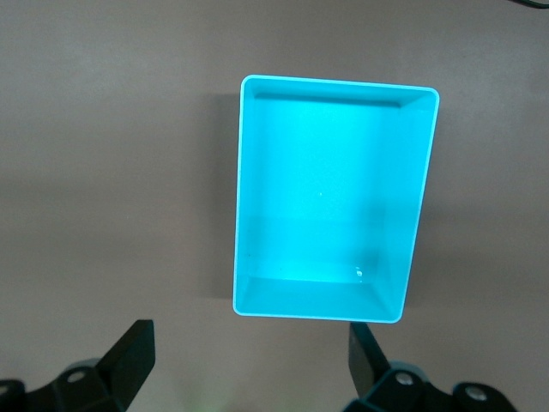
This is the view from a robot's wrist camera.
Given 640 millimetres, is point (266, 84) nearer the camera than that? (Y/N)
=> Y
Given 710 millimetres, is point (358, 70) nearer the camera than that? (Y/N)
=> Y
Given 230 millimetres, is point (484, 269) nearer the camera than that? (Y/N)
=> N
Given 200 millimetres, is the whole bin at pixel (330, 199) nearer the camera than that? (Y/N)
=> N
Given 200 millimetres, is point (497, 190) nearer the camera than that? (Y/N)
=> N
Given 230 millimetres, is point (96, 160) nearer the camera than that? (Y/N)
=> N
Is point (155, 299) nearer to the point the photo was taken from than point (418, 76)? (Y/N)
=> N
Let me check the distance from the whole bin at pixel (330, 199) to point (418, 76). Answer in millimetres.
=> 218 millimetres
